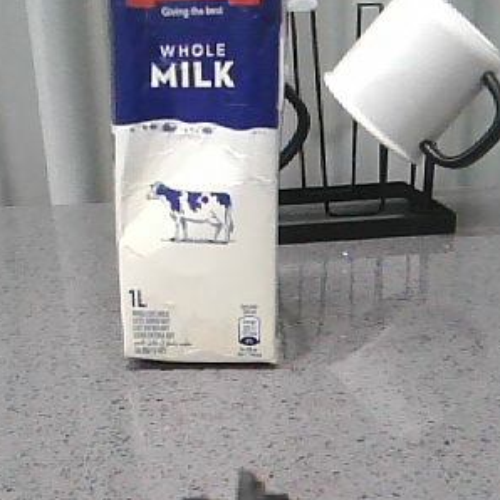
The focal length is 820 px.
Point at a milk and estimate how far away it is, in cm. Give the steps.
Position in the image: (198, 182)
Edge pixels: (114, 179), (277, 179)
Apparent size = 277 - 114 = 163 px
Physical size ≈ 7.1 cm
Distance = focal length × physical size / apparent size = 820 × 7.1 / 163 = 35.7 cm
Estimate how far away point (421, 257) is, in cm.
55.1
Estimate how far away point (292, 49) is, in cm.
62.1
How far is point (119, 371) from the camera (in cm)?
39.8
